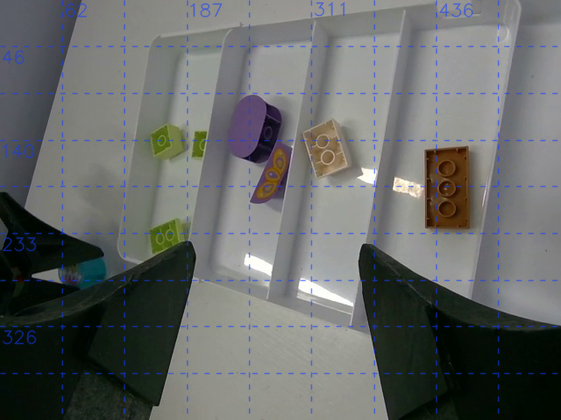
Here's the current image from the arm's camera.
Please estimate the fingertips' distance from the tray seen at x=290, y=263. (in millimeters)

192 mm

